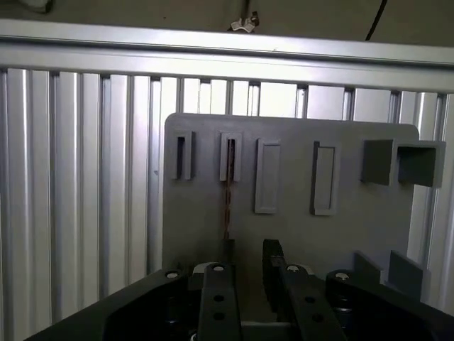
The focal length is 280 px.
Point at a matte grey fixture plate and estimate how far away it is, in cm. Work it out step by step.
Position in the image: (369, 220)
Edges: (163, 210), (409, 222)
Size in pixels = √((409 - 163)² + (222 - 210)²) = 246 px
Actual size ≈ 20.5 cm
Distance = focal length × actual size / size in pixels = 280 × 20.5 / 246 = 23.3 cm
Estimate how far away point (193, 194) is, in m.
0.223
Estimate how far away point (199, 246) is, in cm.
22.7
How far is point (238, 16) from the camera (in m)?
0.945
